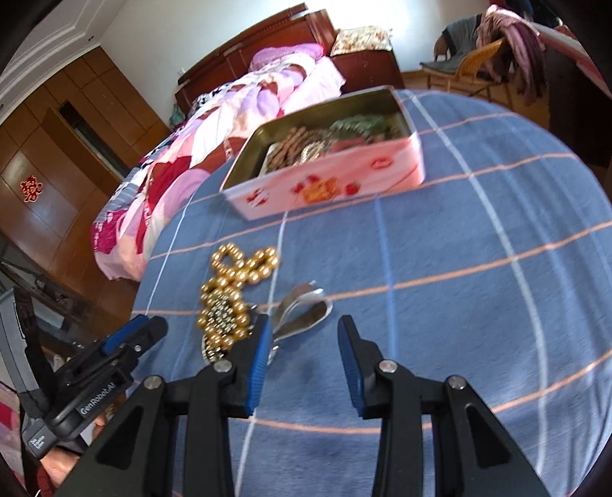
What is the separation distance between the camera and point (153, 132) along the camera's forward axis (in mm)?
2614

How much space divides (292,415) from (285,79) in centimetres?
135.7

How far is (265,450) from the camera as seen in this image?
0.357ft

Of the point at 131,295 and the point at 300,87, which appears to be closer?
the point at 300,87

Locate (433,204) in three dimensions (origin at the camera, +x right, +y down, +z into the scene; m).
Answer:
(0.101, -0.036, 0.167)

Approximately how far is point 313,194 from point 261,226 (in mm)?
65

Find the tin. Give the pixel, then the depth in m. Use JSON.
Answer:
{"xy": [330, 179], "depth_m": 0.197}

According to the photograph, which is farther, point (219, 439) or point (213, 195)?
point (213, 195)

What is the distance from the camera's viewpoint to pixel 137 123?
236.3 centimetres

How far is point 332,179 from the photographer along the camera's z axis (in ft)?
0.649

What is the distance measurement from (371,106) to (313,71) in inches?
58.06

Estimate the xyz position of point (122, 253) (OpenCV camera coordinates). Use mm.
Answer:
(-816, 8, 822)

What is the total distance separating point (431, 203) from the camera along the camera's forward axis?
0.168 meters

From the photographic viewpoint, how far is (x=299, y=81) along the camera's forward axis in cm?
113.8

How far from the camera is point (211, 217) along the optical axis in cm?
29.9

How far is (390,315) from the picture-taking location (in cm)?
13.5

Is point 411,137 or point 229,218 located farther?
point 229,218

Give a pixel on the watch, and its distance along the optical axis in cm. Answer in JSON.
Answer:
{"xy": [303, 307], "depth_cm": 16.0}

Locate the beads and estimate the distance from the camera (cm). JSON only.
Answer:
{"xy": [234, 284], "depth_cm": 19.9}

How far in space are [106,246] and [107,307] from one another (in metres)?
1.154
